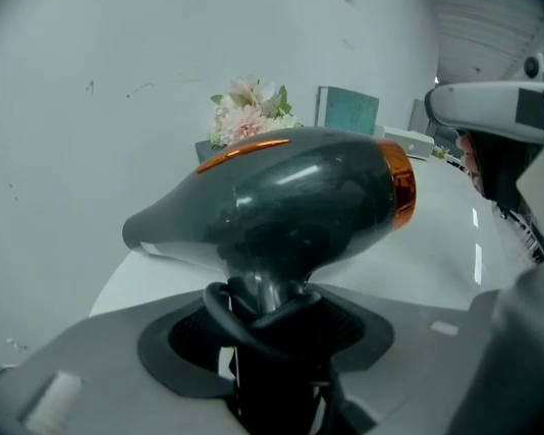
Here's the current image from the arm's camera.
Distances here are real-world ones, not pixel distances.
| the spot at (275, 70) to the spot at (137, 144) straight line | 29.7 cm |
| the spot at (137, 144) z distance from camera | 19.5 cm |
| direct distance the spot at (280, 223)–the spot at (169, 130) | 27.4 cm |
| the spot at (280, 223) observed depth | 7.7 cm |
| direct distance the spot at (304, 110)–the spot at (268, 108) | 20.4 cm |
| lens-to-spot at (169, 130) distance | 21.5 cm |
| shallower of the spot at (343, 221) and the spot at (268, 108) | the spot at (343, 221) |
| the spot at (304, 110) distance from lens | 33.1 cm |
